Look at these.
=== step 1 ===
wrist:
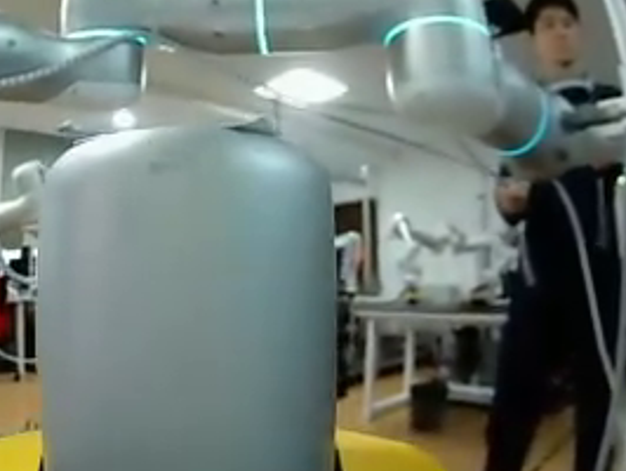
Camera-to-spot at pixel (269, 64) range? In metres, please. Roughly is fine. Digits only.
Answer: 3.8
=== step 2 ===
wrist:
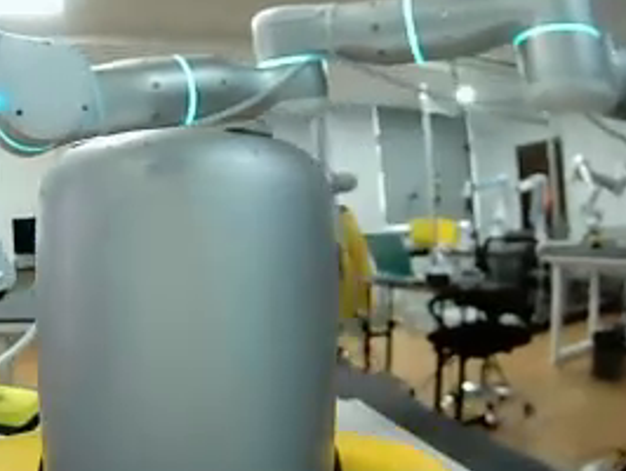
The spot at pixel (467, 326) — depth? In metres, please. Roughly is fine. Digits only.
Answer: 2.4
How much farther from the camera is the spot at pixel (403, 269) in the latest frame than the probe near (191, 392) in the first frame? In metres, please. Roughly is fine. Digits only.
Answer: 2.4
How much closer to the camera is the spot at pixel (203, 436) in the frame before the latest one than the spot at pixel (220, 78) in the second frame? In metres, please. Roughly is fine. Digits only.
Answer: 0.5
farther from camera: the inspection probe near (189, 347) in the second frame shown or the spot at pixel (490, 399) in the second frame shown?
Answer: spot at pixel (490, 399) in the second frame shown
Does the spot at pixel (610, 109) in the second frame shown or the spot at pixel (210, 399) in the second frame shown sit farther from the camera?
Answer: spot at pixel (610, 109) in the second frame shown
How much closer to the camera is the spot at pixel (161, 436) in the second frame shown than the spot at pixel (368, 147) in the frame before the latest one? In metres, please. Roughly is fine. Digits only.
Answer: 5.3
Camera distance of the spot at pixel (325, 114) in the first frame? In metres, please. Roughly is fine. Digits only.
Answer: 4.8
